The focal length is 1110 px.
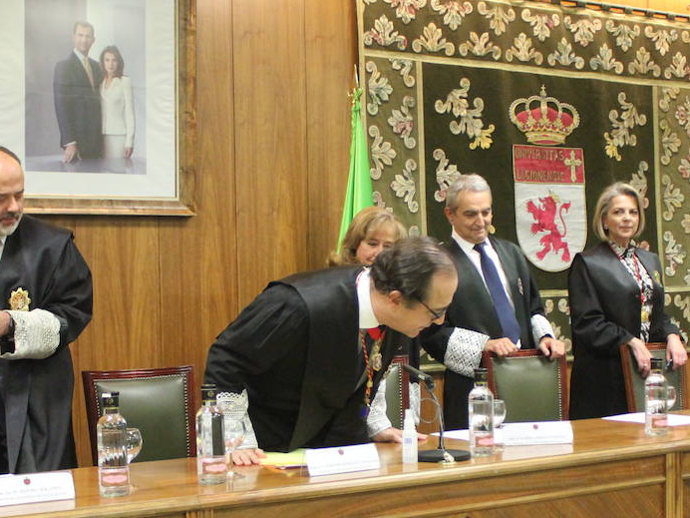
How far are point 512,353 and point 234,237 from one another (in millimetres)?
1322

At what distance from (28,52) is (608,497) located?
2.65 meters

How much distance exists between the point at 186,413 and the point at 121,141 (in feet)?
4.47

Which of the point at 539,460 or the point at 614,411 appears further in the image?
the point at 614,411

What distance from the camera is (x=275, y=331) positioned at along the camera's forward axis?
2.59 m

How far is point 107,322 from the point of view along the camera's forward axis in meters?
4.21

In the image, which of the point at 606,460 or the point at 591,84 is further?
the point at 591,84

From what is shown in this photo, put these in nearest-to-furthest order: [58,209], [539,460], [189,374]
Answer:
[539,460], [189,374], [58,209]

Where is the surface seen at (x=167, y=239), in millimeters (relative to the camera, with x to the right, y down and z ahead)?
(-696, -77, 4337)

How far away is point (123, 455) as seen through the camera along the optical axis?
2.12 metres

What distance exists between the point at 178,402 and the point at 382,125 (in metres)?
1.97

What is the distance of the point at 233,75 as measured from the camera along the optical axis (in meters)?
4.54

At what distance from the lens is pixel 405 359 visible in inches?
106

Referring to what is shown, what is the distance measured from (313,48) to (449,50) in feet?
2.22

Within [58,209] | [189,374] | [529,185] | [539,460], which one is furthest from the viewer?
[529,185]

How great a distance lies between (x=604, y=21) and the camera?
18.4 ft

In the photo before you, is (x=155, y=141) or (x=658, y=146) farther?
(x=658, y=146)

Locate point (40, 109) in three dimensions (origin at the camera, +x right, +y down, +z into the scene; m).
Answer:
(-1.11, -0.54, 4.07)

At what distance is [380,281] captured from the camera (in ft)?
8.29

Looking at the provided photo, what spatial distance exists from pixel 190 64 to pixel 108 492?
8.38 ft

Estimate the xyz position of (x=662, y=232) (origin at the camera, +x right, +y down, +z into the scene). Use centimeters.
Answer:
(161, -13, 570)

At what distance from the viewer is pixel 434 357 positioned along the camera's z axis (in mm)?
3795

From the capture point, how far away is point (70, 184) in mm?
4134
